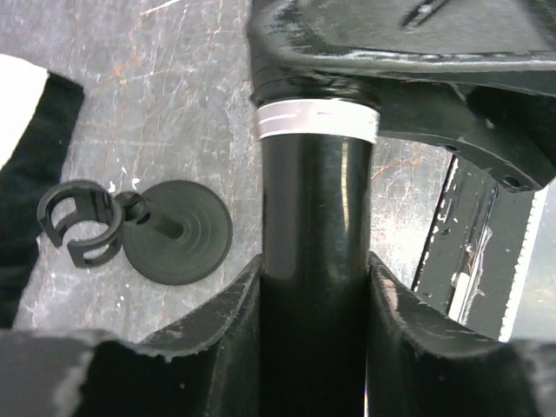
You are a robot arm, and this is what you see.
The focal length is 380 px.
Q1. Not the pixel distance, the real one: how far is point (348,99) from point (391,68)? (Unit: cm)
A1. 1.5

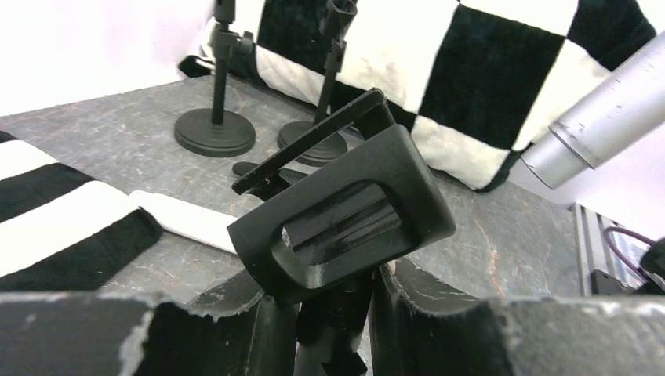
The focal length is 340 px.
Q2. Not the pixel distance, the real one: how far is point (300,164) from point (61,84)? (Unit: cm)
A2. 35.3

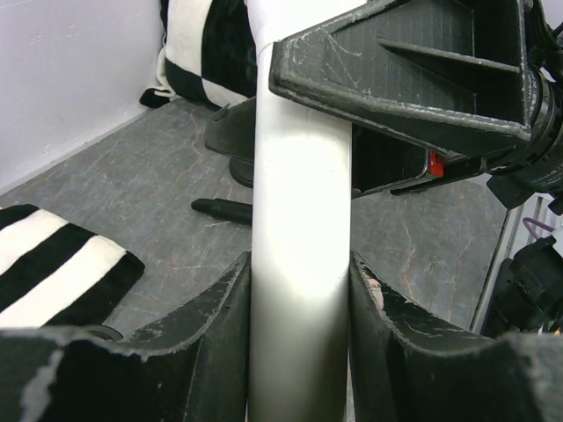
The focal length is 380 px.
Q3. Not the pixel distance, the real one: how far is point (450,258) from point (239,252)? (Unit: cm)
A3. 33.8

